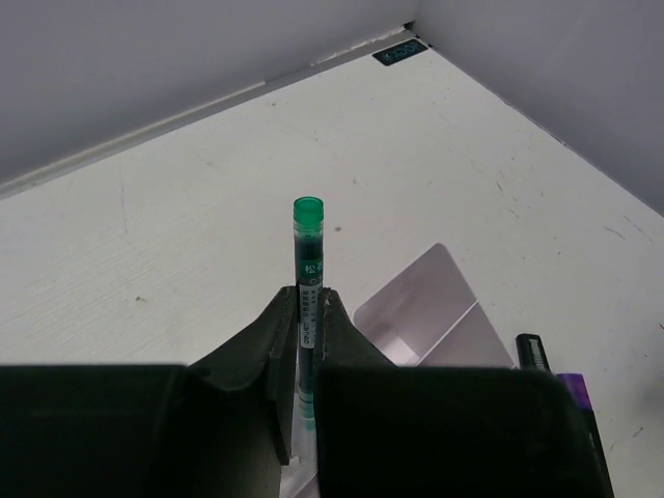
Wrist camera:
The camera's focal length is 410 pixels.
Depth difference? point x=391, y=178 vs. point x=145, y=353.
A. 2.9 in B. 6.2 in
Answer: B. 6.2 in
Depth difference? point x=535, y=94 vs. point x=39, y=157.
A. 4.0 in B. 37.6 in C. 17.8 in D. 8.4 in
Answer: D. 8.4 in
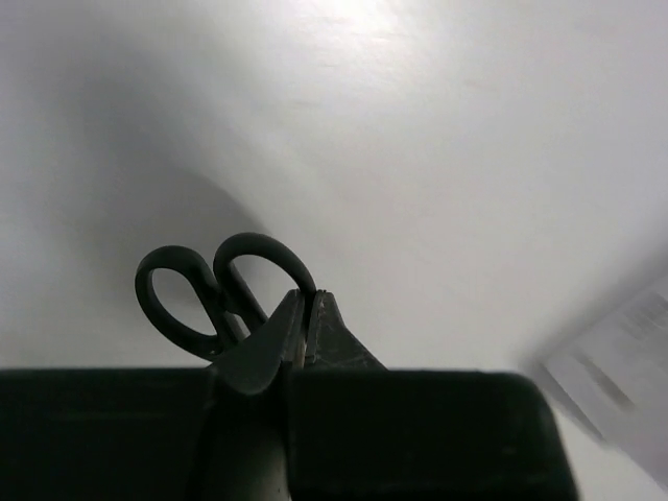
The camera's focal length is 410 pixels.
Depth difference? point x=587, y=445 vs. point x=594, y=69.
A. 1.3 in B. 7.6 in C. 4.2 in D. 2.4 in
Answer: B. 7.6 in
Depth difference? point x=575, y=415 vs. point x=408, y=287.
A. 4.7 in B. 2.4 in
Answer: A. 4.7 in
